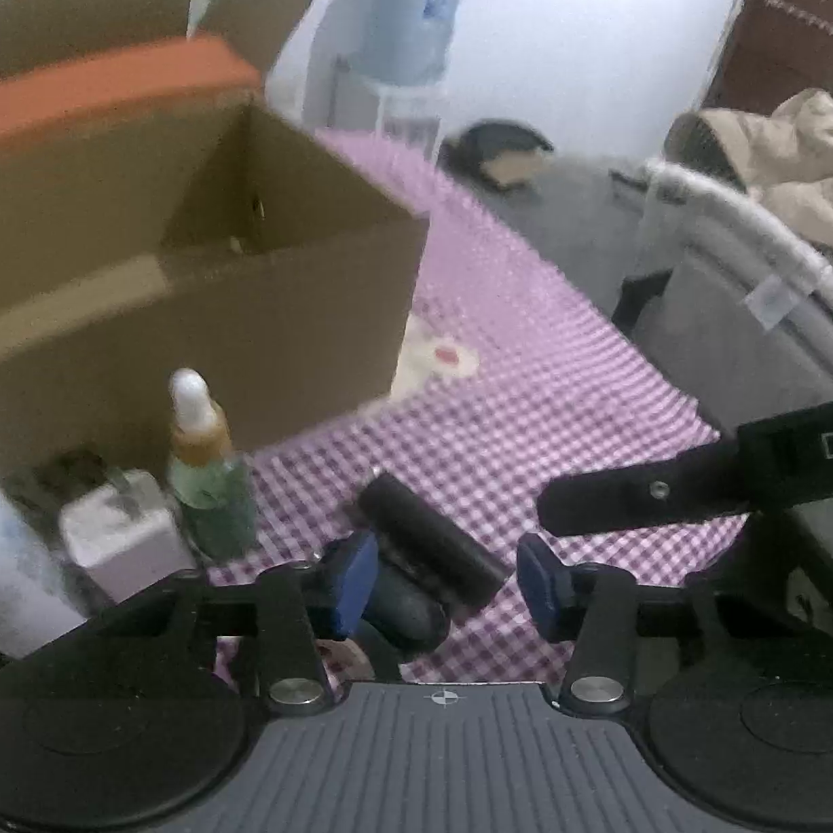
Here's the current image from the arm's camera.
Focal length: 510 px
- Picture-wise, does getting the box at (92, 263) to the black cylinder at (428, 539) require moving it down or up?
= down
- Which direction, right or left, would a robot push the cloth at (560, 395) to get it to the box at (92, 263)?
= left
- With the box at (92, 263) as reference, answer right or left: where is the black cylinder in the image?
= right
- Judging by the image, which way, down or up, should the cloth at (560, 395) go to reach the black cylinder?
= down
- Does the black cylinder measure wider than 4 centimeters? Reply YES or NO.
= NO
